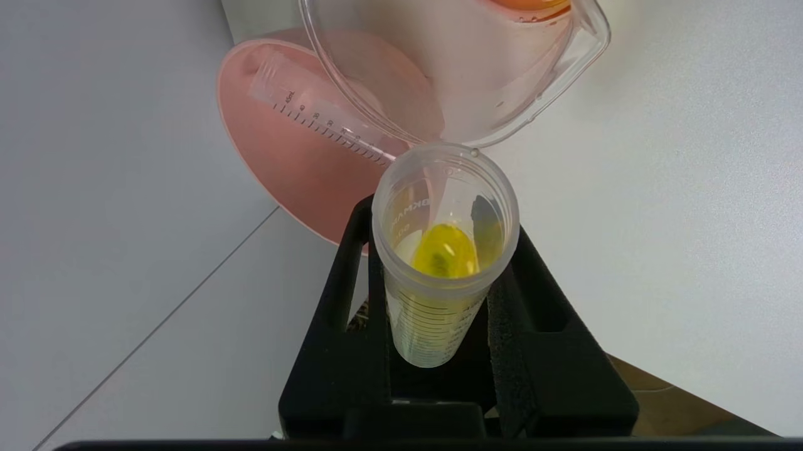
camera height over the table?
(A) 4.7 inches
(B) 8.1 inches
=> B
